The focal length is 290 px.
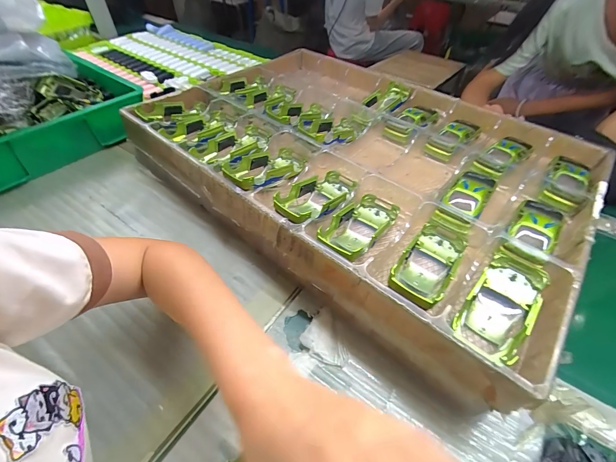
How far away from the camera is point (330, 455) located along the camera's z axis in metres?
0.13

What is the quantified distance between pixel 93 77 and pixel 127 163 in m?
0.27

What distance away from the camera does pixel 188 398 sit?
0.29 meters

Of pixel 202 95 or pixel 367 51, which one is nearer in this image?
pixel 202 95

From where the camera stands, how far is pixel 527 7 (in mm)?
622

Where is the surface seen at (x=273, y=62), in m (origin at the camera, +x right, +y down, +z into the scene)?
(-0.083, -0.406, 0.700)

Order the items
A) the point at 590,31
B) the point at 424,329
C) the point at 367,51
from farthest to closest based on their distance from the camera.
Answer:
the point at 367,51 → the point at 590,31 → the point at 424,329

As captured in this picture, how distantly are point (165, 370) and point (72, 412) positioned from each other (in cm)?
9.9

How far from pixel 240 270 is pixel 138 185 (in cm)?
26.2

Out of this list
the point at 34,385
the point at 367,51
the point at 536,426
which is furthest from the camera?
the point at 367,51

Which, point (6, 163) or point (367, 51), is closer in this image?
point (6, 163)

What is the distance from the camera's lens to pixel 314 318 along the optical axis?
0.34 meters

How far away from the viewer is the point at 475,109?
52.2cm

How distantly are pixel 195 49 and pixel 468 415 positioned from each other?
1.07 m

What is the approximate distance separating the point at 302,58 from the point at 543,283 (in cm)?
67.3

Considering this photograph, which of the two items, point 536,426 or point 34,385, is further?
point 536,426

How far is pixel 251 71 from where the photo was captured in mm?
639

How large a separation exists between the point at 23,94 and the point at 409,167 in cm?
73.0

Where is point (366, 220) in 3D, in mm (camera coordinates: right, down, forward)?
(75, -13, 375)

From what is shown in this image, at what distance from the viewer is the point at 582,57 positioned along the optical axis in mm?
636

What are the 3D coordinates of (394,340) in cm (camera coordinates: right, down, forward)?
(8.5, 10.7, 28.5)

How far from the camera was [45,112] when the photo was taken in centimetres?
57.5

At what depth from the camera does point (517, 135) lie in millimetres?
509
